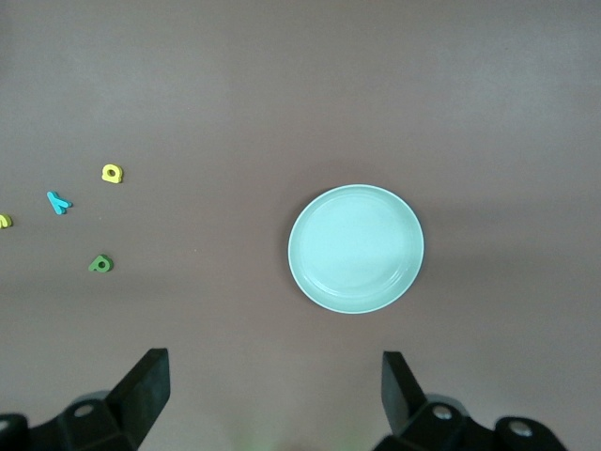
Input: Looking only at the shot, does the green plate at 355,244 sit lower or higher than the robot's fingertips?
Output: higher
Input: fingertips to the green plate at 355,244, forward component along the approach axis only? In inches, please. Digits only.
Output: 14.9
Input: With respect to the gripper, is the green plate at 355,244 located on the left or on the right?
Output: right
